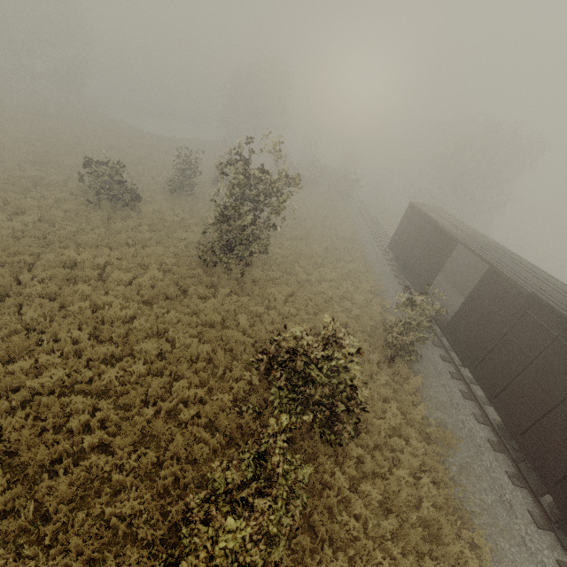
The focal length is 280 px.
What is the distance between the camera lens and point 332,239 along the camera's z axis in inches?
976

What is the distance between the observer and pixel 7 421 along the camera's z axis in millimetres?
6414

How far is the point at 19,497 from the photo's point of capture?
5734mm

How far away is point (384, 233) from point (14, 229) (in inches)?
1146

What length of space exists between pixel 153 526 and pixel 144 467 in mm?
1162

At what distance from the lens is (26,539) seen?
17.3 feet

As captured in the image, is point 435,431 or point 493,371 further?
point 493,371

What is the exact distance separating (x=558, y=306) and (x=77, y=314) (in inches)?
611

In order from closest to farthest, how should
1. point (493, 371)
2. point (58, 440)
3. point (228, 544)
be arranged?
point (228, 544), point (58, 440), point (493, 371)

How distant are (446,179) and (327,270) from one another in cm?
3296

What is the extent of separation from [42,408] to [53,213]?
40.4ft

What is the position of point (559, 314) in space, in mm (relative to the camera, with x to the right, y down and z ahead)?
(8076, 895, 8297)

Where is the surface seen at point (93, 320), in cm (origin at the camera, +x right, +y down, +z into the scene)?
(-648, 125, 967)

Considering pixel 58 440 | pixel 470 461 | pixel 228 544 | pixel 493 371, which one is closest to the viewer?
pixel 228 544

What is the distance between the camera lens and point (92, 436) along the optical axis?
22.2 feet

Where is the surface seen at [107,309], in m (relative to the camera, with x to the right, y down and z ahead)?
(-6.45, 0.96, 10.39)

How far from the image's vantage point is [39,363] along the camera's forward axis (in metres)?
7.70

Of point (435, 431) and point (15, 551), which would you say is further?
point (435, 431)

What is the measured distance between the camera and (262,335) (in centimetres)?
1134

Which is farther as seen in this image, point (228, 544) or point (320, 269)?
point (320, 269)

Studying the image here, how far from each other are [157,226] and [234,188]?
7.76 meters

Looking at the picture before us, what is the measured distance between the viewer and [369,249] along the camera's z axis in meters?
24.7
